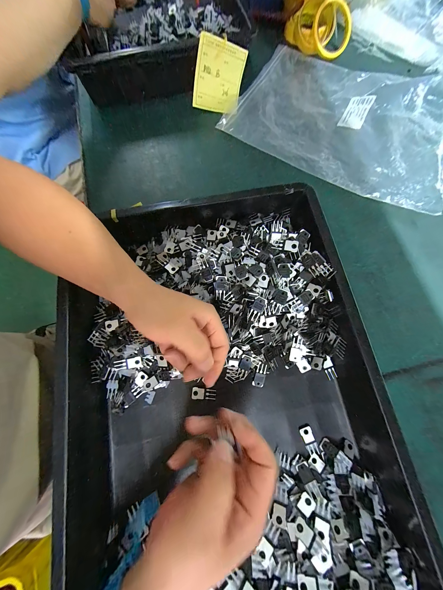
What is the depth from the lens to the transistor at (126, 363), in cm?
26.9
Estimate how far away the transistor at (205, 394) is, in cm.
27.8
